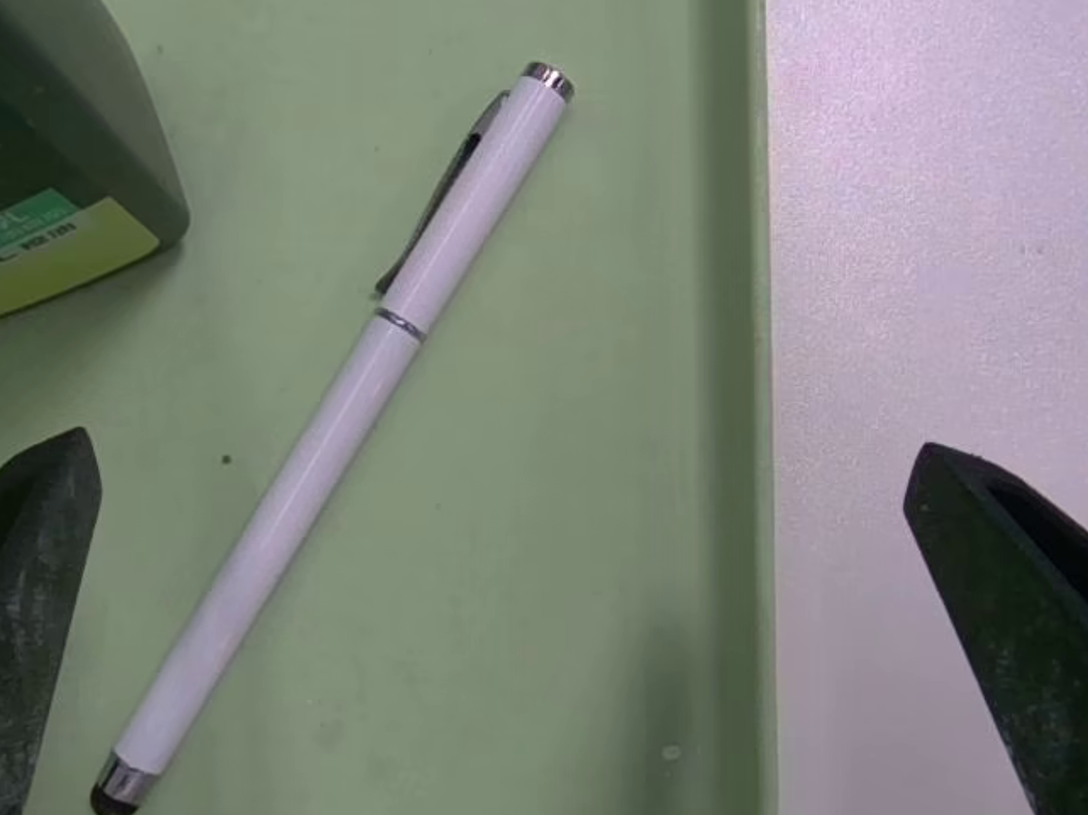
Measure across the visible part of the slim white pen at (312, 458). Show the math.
Physical span ~ 14.0 cm
Opposite edges: (97, 813), (551, 66)
Span in the image = sqrt((551 - 97)**2 + (813 - 66)**2) = 874 px
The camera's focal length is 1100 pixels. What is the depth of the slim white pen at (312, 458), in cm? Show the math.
Depth = focal length * physical span / span in the image = 1100 * 14.0 / 874 = 17.6 cm
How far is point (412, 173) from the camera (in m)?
0.180
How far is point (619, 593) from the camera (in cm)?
18.1
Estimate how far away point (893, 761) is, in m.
0.183
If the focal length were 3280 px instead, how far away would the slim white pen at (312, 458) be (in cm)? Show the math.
Depth = focal length * physical span / span in the image = 3280 * 14.0 / 874 = 52.5 cm
